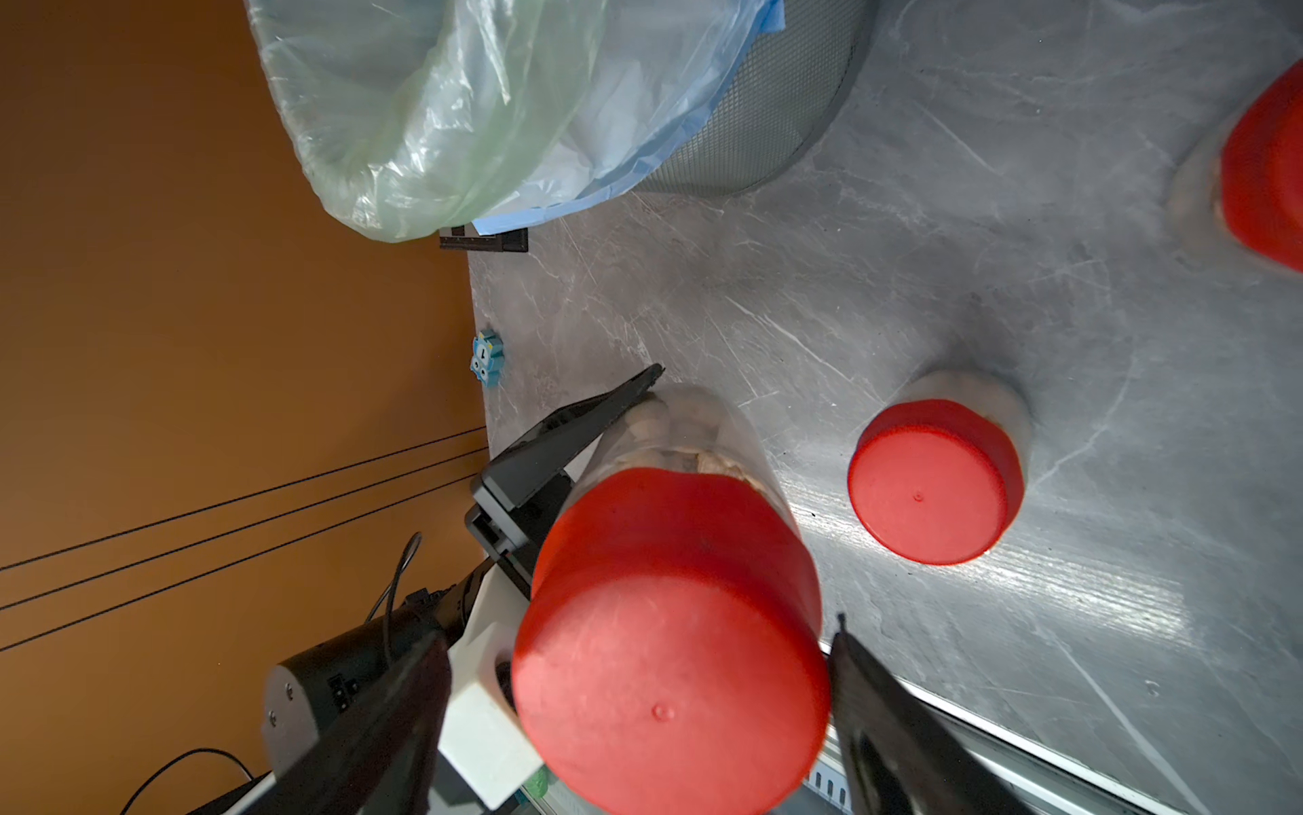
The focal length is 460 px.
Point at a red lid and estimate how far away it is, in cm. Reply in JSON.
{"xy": [934, 479], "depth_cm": 20.7}
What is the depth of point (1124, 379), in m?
0.252
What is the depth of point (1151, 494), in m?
0.254
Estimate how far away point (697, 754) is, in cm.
8.8
